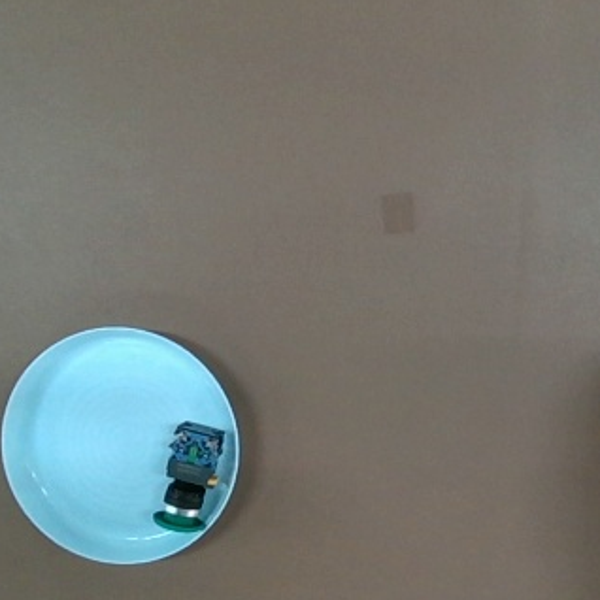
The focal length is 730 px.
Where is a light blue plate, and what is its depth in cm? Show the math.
Position in the image: (95, 410)
Endpoints: (2, 446), (238, 446)
Size in pixels = 238 - 2 = 236 px
True size: about 18.4 cm
Distance from the camera = focal length * true size / size in pixels = 730 * 18.4 / 236 = 56.9 cm
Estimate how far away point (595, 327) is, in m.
0.553
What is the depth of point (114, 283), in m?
0.564
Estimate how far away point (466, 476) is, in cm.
56.8
